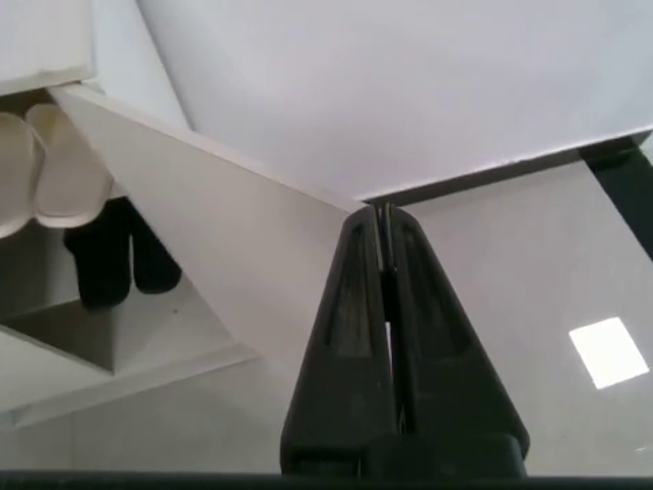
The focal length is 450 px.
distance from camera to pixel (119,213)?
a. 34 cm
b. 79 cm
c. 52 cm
b
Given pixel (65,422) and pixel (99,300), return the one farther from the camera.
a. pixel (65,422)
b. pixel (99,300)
a
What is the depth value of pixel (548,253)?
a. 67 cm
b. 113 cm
b
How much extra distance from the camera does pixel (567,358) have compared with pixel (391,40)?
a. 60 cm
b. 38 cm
b
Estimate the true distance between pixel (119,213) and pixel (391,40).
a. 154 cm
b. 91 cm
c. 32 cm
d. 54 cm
d
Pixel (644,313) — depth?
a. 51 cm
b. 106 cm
b
